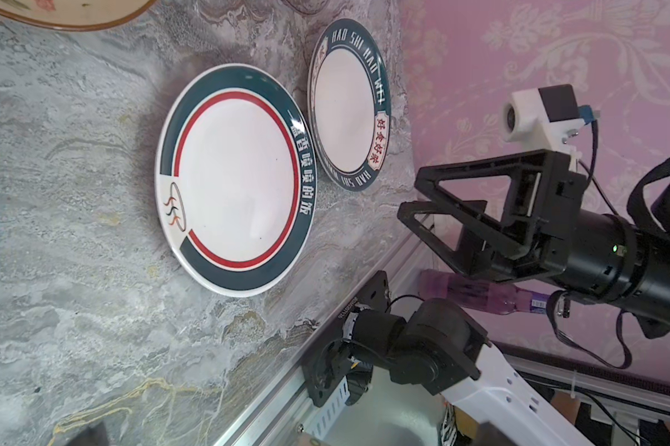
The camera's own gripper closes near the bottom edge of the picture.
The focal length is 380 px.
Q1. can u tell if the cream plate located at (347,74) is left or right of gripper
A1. right

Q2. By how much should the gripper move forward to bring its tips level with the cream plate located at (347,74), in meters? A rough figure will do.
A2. 0.42 m

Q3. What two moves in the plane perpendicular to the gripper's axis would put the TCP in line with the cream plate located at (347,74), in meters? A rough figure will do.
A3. right 0.07 m, up 0.04 m

